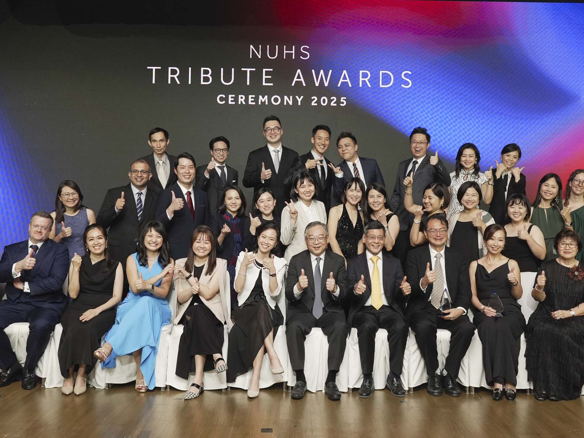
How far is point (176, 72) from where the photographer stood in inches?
265

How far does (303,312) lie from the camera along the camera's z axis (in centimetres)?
445

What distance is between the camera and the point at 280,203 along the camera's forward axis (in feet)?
18.3

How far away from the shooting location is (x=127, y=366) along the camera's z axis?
441 cm

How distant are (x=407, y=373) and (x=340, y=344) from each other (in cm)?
52

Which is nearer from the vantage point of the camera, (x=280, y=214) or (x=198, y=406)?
(x=198, y=406)

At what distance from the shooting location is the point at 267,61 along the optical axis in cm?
672

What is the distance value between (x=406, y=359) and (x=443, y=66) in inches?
143

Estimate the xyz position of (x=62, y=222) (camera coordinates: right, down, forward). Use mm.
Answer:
(-1821, 30, 5184)

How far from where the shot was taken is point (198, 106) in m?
6.75

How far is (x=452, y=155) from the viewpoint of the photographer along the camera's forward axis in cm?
676

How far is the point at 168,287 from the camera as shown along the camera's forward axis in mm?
4521

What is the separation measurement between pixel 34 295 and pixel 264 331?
173cm

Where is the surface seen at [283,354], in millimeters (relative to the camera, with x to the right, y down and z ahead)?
(-56, 915, 4350)

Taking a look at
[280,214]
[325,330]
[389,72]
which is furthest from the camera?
[389,72]

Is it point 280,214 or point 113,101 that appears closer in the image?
point 280,214

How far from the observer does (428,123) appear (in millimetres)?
6726

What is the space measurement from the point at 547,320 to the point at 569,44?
372 centimetres

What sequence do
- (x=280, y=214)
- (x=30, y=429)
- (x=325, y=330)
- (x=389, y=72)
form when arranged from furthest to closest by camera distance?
(x=389, y=72)
(x=280, y=214)
(x=325, y=330)
(x=30, y=429)

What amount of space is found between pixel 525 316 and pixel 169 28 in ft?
14.8

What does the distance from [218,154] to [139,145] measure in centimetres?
158

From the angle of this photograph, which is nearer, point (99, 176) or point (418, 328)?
point (418, 328)

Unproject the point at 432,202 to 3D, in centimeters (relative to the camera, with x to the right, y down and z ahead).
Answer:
(108, -13, 488)
